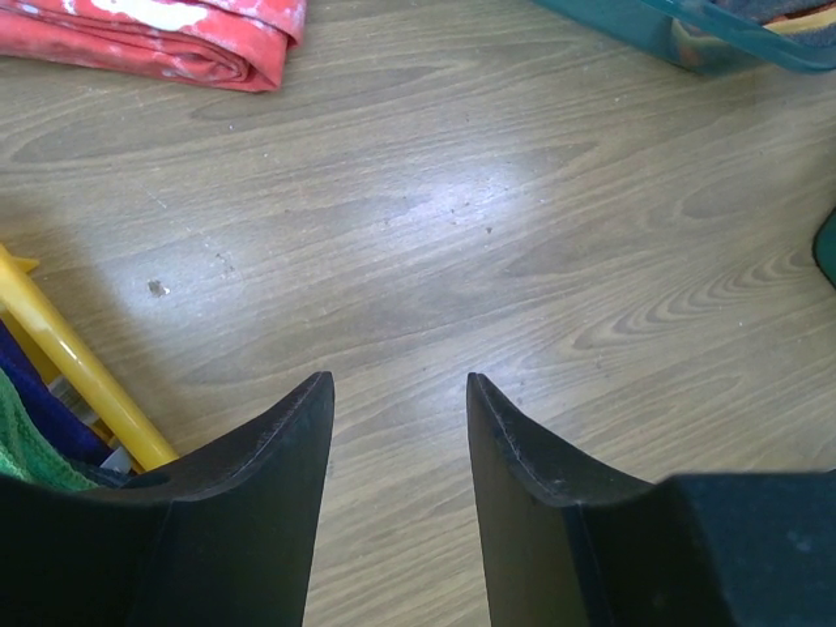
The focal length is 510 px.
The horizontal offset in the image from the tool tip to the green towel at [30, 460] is 0.131 metres left.
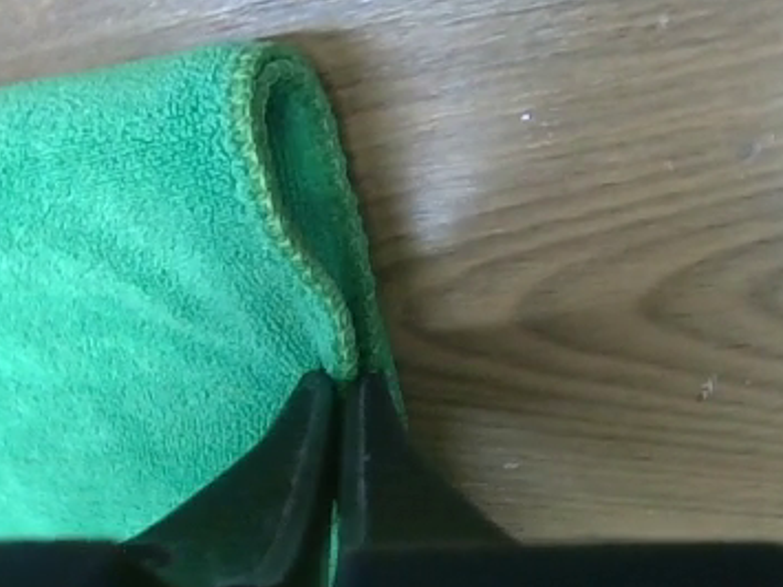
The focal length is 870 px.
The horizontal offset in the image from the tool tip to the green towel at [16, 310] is 0.066 metres left.
